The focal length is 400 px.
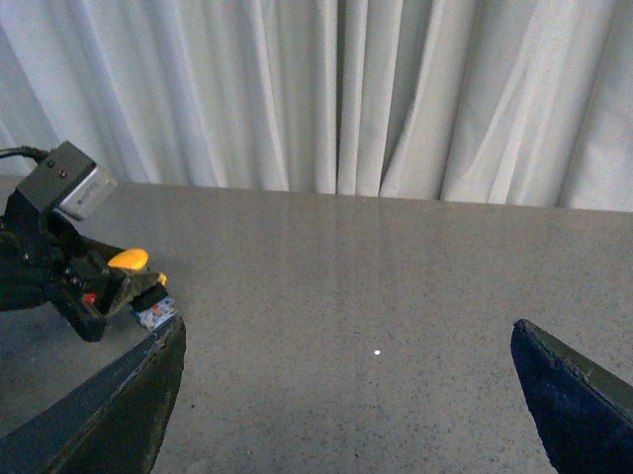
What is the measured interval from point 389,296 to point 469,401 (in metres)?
0.152

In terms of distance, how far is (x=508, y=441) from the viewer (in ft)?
1.030

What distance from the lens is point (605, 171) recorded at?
577 millimetres

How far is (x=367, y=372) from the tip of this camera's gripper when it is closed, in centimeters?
29.7

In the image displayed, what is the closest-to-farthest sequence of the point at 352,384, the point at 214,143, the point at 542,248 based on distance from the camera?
1. the point at 352,384
2. the point at 542,248
3. the point at 214,143

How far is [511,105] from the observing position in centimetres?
53.8

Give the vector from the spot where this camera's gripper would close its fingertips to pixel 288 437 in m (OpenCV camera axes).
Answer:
(-0.031, 0.140, 0.223)

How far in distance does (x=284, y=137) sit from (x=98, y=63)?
334mm

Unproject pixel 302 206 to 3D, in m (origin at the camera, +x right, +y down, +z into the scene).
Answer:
(-0.025, -0.059, 0.674)

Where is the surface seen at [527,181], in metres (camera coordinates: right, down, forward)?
(0.339, -0.097, 0.629)

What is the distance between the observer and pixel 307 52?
1.928 ft

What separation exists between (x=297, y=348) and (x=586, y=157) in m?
0.513

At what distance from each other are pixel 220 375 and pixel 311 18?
0.485 metres

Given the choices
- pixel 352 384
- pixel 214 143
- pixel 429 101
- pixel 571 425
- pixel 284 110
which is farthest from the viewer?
pixel 214 143

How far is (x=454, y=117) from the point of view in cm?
59.5

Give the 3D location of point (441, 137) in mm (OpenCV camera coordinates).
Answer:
(198, -165, 622)

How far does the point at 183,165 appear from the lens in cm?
75.5

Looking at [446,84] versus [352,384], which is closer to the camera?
[352,384]

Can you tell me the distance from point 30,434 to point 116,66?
2.398 ft

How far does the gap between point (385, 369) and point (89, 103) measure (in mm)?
712

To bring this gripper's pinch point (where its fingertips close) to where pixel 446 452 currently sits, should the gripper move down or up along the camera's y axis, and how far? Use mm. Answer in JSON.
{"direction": "down", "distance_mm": 145}

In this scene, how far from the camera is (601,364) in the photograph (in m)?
0.370

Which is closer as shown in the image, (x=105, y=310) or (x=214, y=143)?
(x=105, y=310)

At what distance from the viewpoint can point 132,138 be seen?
717 mm

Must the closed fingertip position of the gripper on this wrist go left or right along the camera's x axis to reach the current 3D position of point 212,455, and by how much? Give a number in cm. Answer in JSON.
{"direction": "left", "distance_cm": 9.1}

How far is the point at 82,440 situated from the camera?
0.201 feet

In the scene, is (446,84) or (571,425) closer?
(571,425)
